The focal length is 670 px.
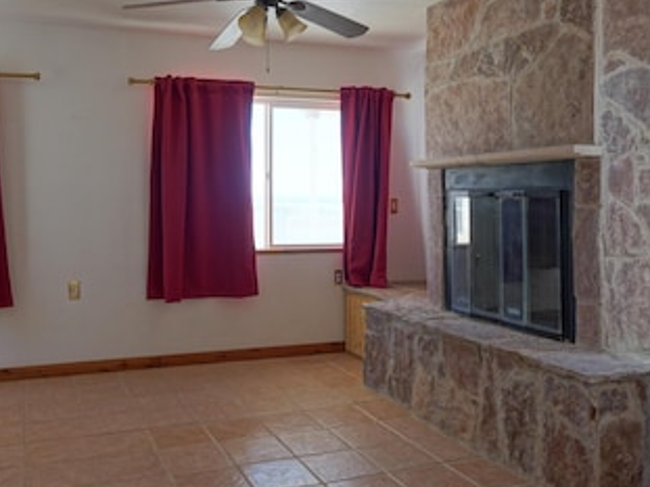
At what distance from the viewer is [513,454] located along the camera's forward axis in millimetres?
3180

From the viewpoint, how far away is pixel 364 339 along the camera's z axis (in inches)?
180

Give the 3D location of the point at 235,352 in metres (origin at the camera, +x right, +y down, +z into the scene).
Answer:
(-0.67, 0.78, 4.97)

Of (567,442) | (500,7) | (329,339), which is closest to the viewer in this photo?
(567,442)

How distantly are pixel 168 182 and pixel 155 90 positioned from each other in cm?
65

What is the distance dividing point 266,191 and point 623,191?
8.75 feet

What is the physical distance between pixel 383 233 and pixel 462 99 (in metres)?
1.52

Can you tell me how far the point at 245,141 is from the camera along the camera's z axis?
474 cm

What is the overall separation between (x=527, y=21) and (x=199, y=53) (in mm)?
2316

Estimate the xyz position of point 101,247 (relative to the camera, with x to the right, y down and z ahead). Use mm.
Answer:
(-1550, 25, 4528)

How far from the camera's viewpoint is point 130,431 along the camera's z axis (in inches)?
139

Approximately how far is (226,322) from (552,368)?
2.59m

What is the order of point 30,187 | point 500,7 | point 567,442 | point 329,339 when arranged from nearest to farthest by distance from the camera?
point 567,442 < point 500,7 < point 30,187 < point 329,339

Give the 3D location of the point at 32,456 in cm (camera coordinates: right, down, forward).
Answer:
(-140, 101, 318)

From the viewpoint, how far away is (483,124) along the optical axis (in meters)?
3.71

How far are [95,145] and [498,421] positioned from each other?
9.93ft

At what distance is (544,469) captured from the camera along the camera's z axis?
303cm

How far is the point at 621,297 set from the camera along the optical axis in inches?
123

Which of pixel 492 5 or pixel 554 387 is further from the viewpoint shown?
pixel 492 5

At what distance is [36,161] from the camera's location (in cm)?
430

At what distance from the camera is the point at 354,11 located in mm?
4122

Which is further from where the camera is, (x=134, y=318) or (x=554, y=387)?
(x=134, y=318)

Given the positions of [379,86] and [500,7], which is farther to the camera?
[379,86]
